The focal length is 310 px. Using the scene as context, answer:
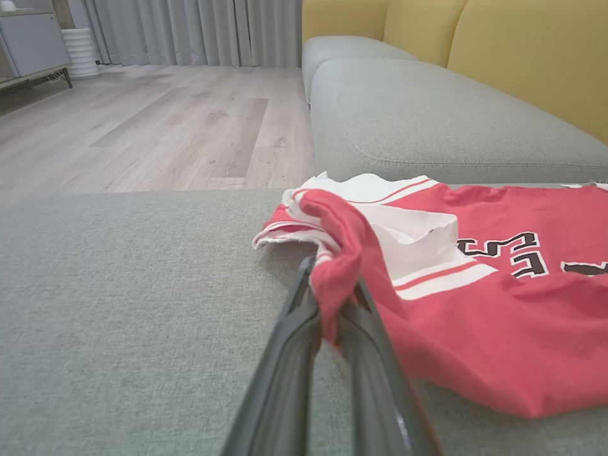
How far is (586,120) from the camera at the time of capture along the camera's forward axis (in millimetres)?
654

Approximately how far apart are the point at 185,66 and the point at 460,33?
9.246 ft

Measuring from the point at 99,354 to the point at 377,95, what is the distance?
730 mm

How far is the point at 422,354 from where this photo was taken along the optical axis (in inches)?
4.30

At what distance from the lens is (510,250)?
21.3 cm

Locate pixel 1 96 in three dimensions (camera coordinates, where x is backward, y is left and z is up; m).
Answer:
(-2.158, 2.040, 0.888)

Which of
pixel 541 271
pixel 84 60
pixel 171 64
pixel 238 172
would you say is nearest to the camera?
pixel 541 271

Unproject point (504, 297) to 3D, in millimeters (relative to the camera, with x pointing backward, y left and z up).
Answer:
(-167, -115, -40)

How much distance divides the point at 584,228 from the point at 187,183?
111.8 cm

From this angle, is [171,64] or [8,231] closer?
[8,231]

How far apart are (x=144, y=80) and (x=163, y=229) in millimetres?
2870

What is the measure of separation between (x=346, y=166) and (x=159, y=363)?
0.46 meters

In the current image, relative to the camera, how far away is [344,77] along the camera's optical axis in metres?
0.97

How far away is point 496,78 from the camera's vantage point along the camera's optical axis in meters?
1.00

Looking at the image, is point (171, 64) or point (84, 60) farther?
point (171, 64)

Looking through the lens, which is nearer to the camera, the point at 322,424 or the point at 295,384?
the point at 295,384

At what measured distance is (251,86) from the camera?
2.47 m

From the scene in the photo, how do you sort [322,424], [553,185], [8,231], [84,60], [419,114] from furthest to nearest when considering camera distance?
[84,60]
[419,114]
[553,185]
[8,231]
[322,424]

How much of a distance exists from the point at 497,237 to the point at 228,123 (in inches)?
66.24

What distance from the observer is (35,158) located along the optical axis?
4.346ft

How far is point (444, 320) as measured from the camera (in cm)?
15.3

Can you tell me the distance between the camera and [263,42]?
10.354 feet

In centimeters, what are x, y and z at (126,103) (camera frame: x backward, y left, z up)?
(-201.3, 110.4, 77.5)
